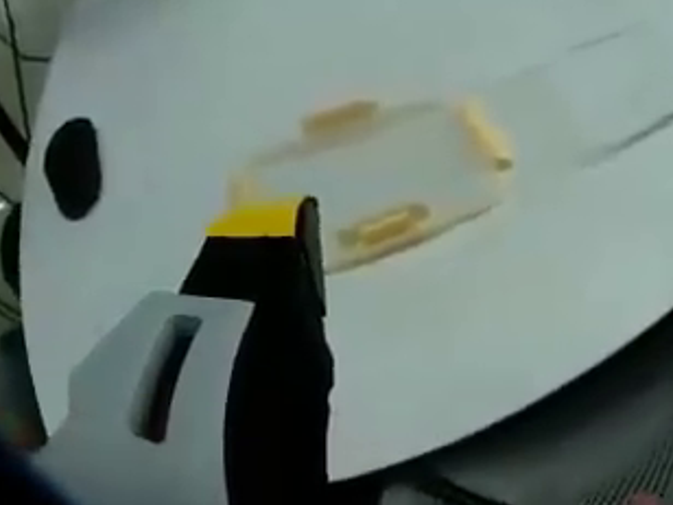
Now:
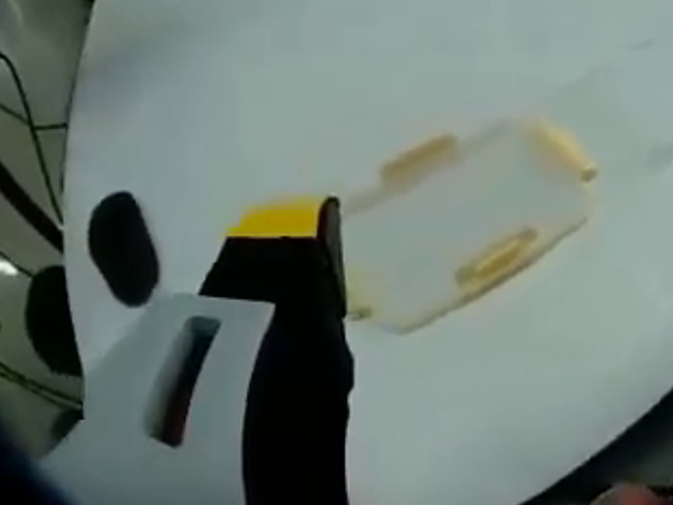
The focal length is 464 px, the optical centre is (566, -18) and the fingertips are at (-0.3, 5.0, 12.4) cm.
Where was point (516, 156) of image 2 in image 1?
[438, 134]
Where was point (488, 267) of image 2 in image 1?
[374, 234]
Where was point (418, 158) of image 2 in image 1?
[338, 119]
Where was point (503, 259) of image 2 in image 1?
[391, 228]
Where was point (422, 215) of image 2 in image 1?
[335, 175]
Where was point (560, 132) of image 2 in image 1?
[483, 118]
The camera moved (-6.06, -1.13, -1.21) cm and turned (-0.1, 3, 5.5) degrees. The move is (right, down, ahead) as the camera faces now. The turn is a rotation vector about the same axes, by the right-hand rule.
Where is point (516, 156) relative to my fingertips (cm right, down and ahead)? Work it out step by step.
In image 1: (438, 134)
Lens distortion: small
Corrected for the turn = (438, 134) rotated by (0.1, -3, -5.5) degrees = (427, 148)
Shift in x = 427 - 516 = -89 px
Pixels from centre = 427 - 566 = -139 px
Depth = (focal length * move right - pixels from centre * move ahead) / shift = (464 * (-6.06) - (-139) * (-1.21)) / (-89) = (-2811.84 - 168.19) / (-89) = -2980.03 / (-89) = 33.5 cm
Right of the camera ~ -3.8 cm
Down from the camera ~ 13.2 cm
From the fingertips = (right, down, depth) - fingertips = (-3.8, 13.2, 33.5) - (-0.3, 5.0, 12.4) = (-3.5, 8.2, 21.1) cm
Would closing now pinch that exact spot? no
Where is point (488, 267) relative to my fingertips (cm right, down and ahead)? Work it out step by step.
In image 1: (374, 234)
Lens distortion: too large to triangulate
Depth by eye ~ 23.3 cm
Right of the camera ~ -4.6 cm
Down from the camera ~ 16.7 cm
From the fingertips = (right, down, depth) - fingertips = (-4.6, 16.7, 23.3) - (-0.3, 5.0, 12.4) = (-4.3, 11.7, 10.9) cm
Would closing now pinch that exact spot? no
